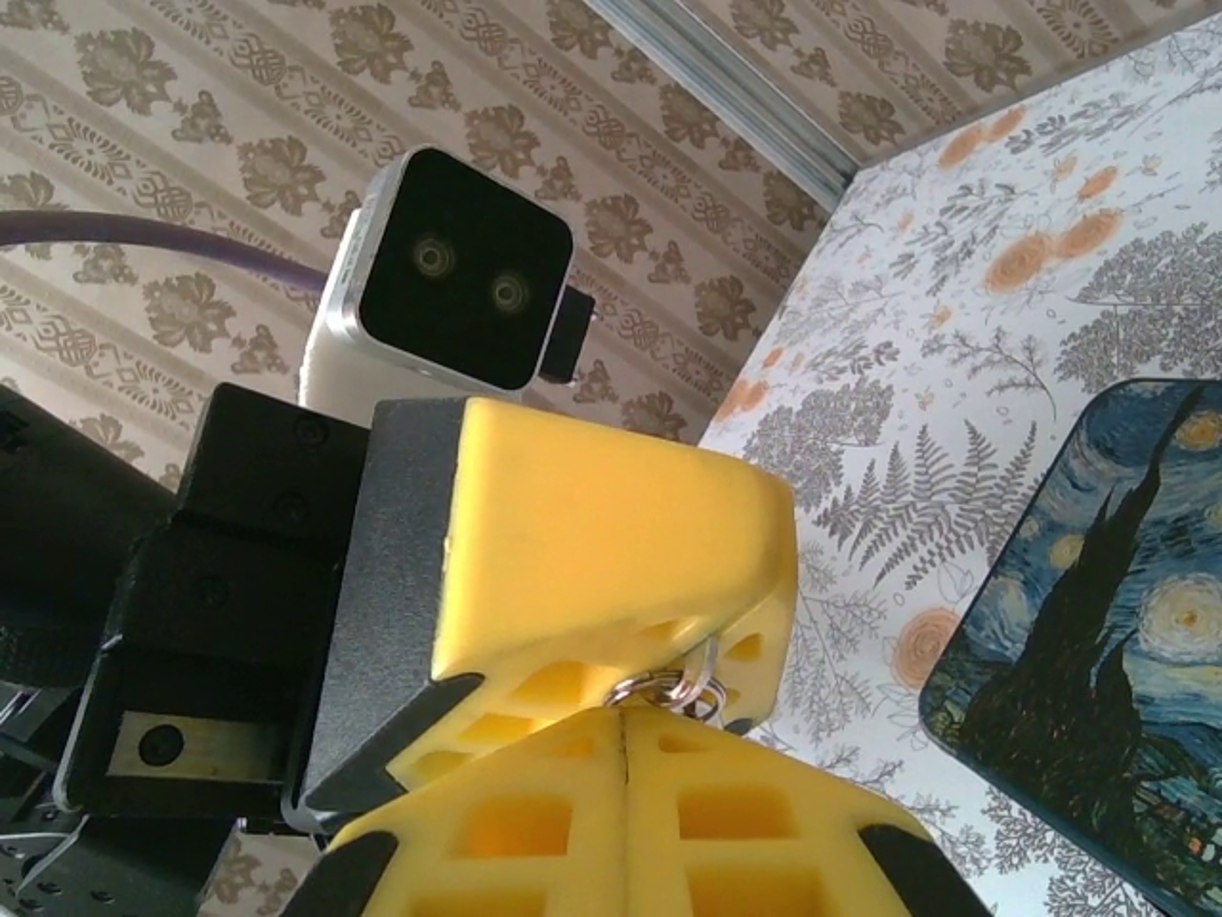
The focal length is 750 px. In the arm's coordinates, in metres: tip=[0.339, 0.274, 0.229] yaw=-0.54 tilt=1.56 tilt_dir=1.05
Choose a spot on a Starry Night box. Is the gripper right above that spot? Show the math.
Starry Night box: at (1075, 682)
Spot straight below the gripper: (626, 742)
Error right in the image ~ 0.020 m
Error up in the image ~ 0.080 m
Image right, in the arm's axes = (cos(yaw), sin(yaw)) = (cos(-0.54), sin(-0.54)) = (0.858, -0.514)
Image up, in the arm's axes = (-sin(yaw), cos(yaw)) = (0.514, 0.858)
Move = error right * image right + error up * image up = 0.020 * (0.858, -0.514) + 0.080 * (0.514, 0.858) = (0.058, 0.058) m
Target = tip + move = (0.339, 0.274) + (0.058, 0.058) = (0.397, 0.332) m
Length of the move = sqrt(0.058**2 + 0.058**2) = 0.082 m
Lined up (within 0.02 m)? 0.082 >= 0.02, so no
